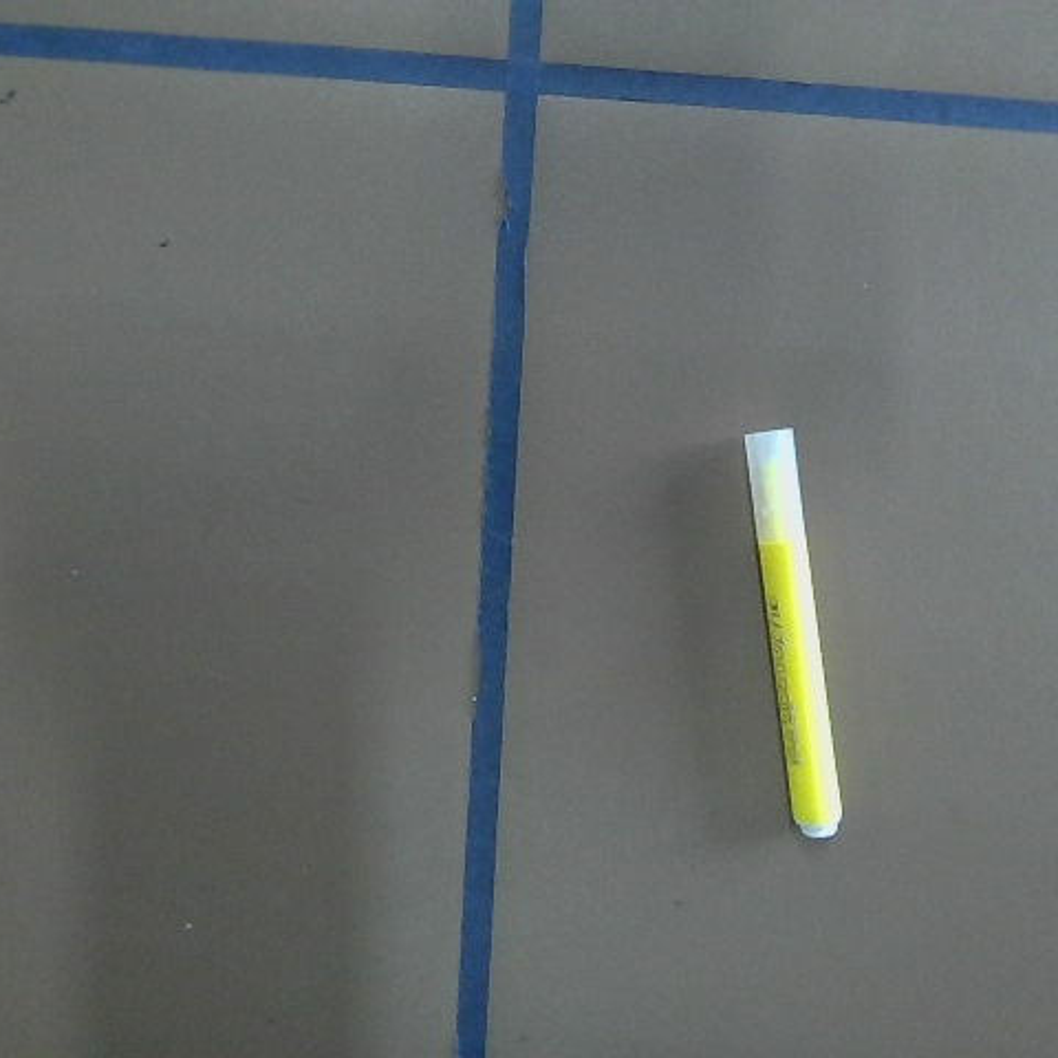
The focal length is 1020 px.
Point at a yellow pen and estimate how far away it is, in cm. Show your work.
Position in the image: (799, 666)
Edge pixels: (767, 433), (819, 835)
Span in the image = √((819 − 767)² + (835 − 433)²) = 405 px
True span ≈ 13.3 cm
Depth = focal length × true span / span in the image = 1020 × 13.3 / 405 = 33.5 cm
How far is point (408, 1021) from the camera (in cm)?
33.6
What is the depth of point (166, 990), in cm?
33.1
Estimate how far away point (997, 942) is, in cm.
34.7
